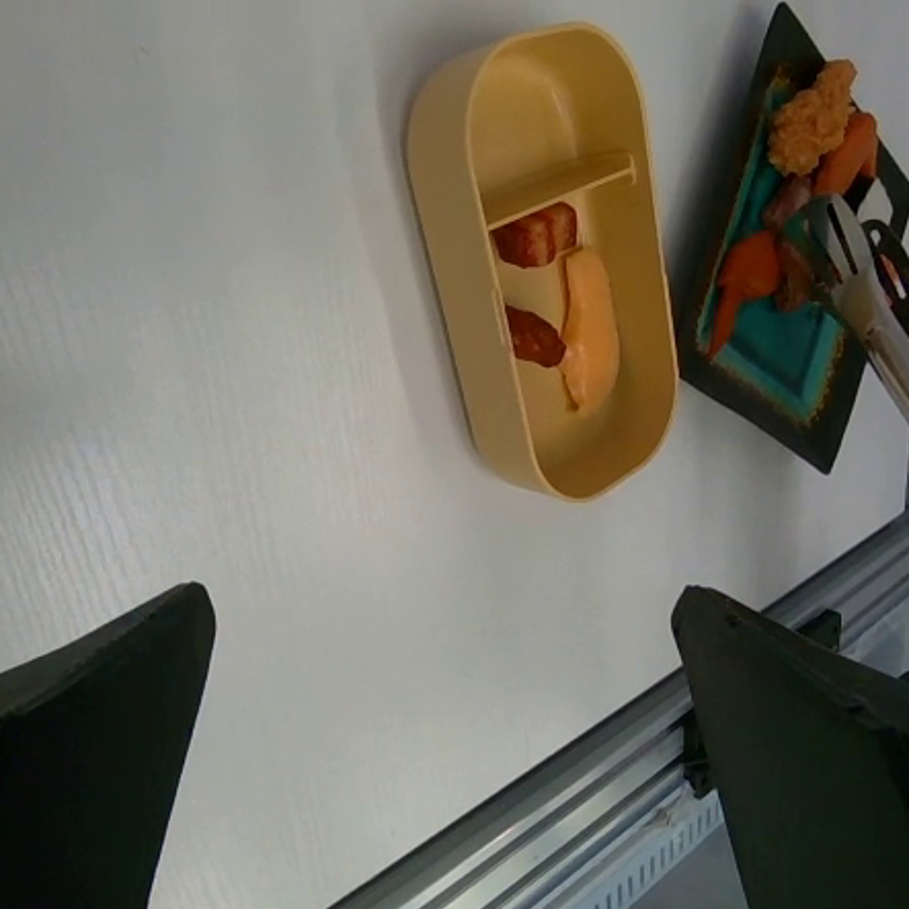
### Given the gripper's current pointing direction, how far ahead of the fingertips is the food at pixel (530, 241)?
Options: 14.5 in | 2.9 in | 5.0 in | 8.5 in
8.5 in

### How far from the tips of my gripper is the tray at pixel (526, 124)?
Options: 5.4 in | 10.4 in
10.4 in

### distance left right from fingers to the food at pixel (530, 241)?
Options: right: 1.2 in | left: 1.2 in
right: 1.2 in

